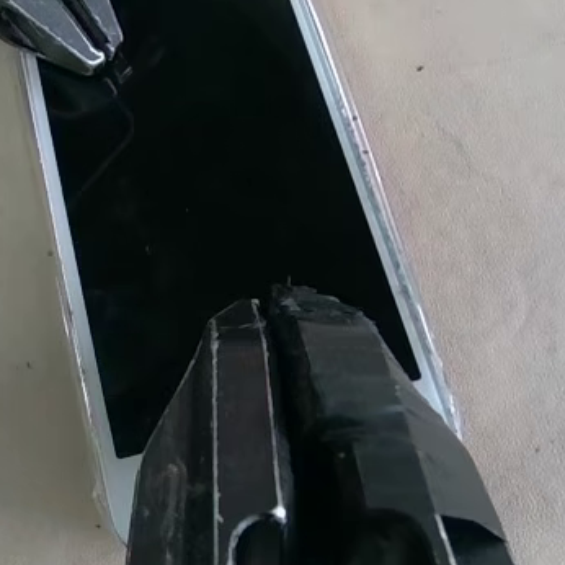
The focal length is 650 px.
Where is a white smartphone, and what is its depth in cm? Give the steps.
Location: (217, 182)
Edge pixels: (57, 248), (366, 147)
Size in pixels = sqrt((366 - 57)^2 + (248 - 147)^2) = 325 px
Real size: about 5.8 cm
Depth = focal length * real size / size in pixels = 650 * 5.8 / 325 = 11.6 cm
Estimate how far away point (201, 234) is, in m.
0.11
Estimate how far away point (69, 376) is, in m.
0.11
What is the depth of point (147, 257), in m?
0.11
